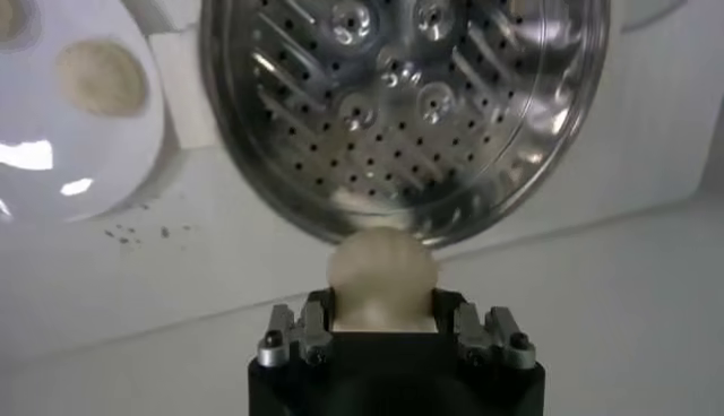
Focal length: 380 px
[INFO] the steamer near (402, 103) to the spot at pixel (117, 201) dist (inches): 14.6
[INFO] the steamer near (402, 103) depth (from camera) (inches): 13.6
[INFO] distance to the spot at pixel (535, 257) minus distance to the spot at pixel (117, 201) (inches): 4.8
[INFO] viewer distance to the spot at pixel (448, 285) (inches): 22.4
